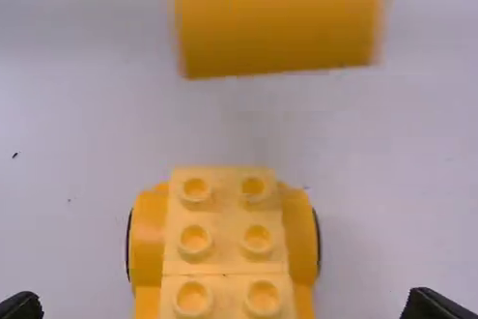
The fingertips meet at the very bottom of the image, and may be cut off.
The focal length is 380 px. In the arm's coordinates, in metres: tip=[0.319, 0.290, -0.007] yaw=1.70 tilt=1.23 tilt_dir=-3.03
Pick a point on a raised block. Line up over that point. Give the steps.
Raised block: pixel (278, 4)
Spot straight below the gripper: (225, 311)
Error right in the image ≈ 0.007 m
Error up in the image ≈ 0.019 m
Image right, in the arm's axes = (cos(yaw), sin(yaw)) = (cos(1.70), sin(1.70)) = (-0.129, 0.992)
Image up, in the arm's axes = (-sin(yaw), cos(yaw)) = (-0.992, -0.129)
Move = error right × image right + error up × image up = 0.007 × (-0.129, 0.992) + 0.019 × (-0.992, -0.129) = (-0.020, 0.004) m
New position = tip + move = (0.319, 0.290) + (-0.020, 0.004) = (0.299, 0.294) m
Length of the move = √((-0.020)² + 0.004²) = 0.02040 m
Lined up before moving (within 0.02 m)? 0.02040 ≥ 0.02, so no
